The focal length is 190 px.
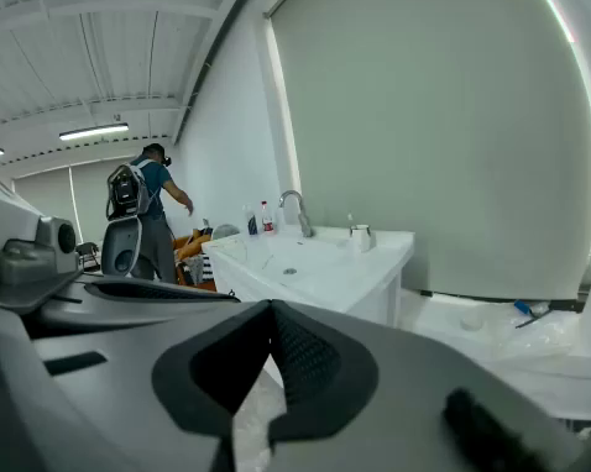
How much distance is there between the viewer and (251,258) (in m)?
1.06

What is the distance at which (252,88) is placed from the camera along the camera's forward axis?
1.10 m

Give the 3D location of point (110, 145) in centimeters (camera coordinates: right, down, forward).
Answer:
(-409.6, -191.8, 264.8)

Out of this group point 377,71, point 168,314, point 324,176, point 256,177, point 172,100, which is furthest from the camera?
point 172,100

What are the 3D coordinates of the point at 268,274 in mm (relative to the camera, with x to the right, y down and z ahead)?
(-132, 200, 945)

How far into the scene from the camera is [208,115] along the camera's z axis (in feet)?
6.01

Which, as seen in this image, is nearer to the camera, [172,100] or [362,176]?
[362,176]

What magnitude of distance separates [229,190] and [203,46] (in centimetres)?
164.0

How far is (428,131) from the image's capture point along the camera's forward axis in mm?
631

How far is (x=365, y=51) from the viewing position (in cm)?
65.3

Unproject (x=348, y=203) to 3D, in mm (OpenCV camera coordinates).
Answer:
(293, -176, 1018)

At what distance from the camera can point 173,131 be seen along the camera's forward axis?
10.483 feet

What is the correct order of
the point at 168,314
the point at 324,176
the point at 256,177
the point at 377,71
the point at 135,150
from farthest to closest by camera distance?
the point at 135,150, the point at 256,177, the point at 324,176, the point at 377,71, the point at 168,314

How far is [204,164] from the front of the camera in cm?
224.0

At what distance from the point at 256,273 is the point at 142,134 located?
467.8 cm

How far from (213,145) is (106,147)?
3.37m

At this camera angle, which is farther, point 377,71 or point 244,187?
point 244,187

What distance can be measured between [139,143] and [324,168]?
15.175 ft

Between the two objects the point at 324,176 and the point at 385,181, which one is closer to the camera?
the point at 385,181

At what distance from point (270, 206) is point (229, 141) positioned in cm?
86.0

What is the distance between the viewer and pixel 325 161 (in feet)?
3.42

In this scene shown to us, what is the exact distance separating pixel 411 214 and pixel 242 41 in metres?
1.80

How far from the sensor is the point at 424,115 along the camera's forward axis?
2.021 ft
